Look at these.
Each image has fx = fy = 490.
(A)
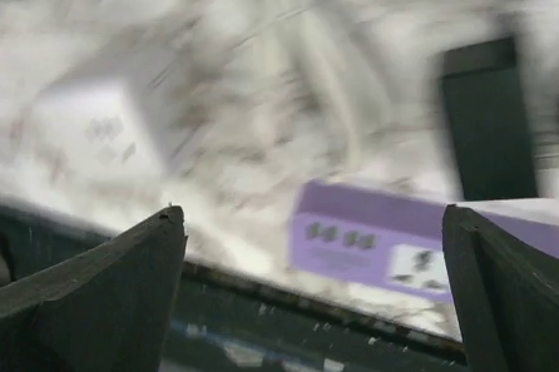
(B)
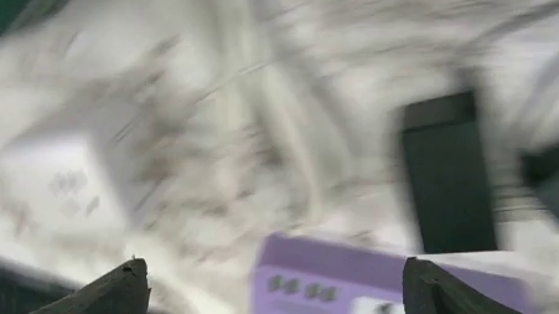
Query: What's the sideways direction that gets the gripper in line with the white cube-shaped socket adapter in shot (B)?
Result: Left.
